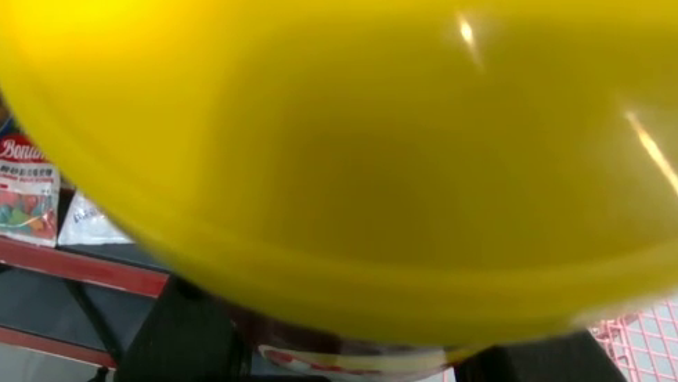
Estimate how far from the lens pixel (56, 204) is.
63 cm
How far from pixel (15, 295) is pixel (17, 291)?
1 cm
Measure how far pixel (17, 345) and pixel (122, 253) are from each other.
57 cm
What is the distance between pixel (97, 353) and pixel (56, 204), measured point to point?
46 cm
